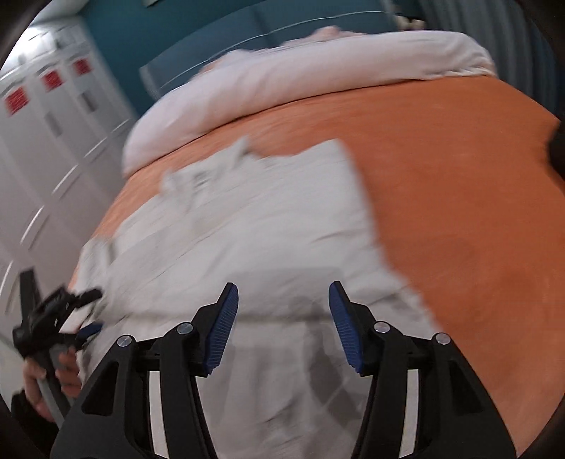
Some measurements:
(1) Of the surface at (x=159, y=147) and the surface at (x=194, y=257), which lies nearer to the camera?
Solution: surface at (x=194, y=257)
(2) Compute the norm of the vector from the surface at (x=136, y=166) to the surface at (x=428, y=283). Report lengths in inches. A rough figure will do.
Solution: 45
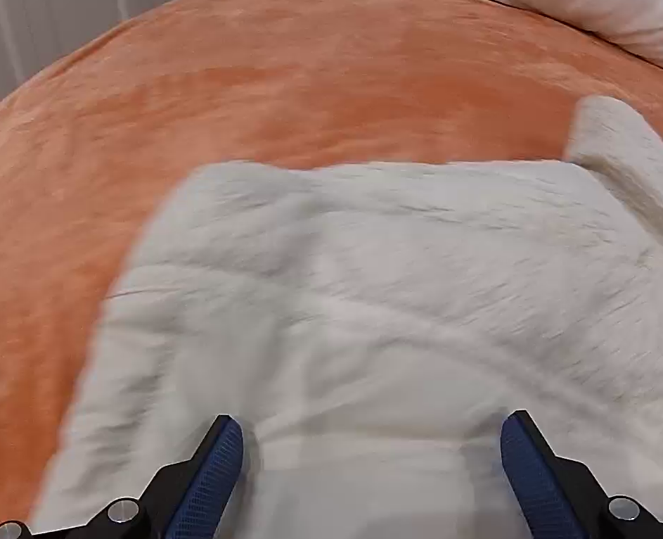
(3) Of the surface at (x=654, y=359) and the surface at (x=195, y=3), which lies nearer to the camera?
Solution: surface at (x=654, y=359)
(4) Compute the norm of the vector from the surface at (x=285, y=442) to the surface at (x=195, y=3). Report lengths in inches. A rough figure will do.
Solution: 23
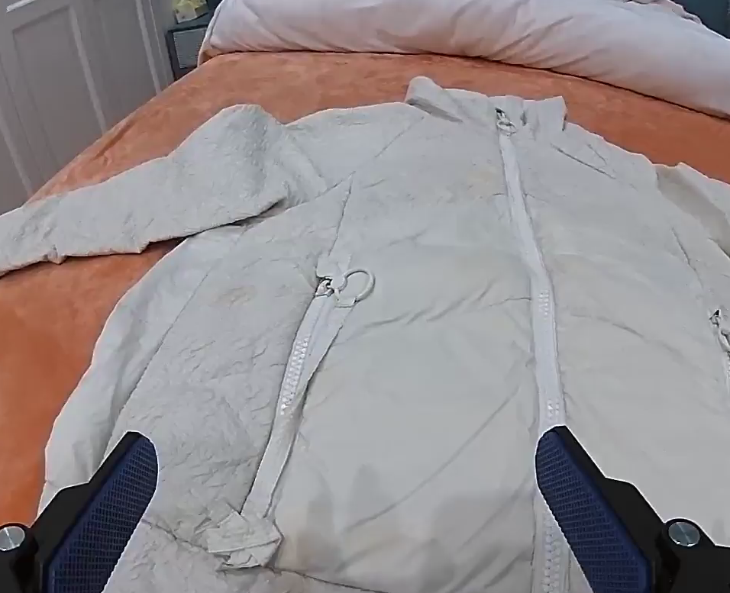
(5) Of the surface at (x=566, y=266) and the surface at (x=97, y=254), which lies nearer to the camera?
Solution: surface at (x=566, y=266)
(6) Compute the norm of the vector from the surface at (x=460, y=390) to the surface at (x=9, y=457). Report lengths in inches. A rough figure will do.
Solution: 12
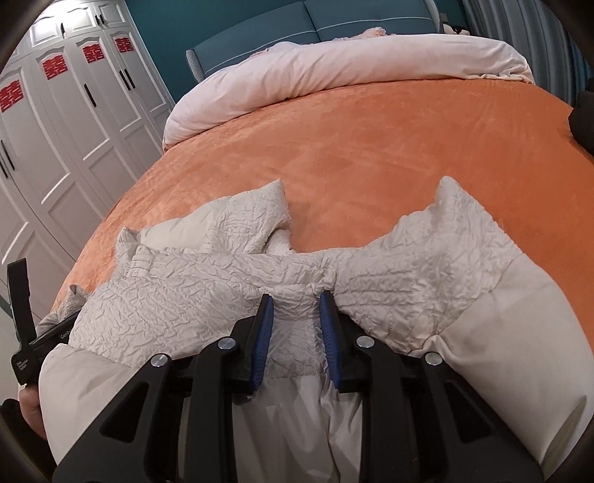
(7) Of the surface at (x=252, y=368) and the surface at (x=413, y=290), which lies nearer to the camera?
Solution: surface at (x=252, y=368)
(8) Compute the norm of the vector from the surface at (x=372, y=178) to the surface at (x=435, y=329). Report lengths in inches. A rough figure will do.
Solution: 6
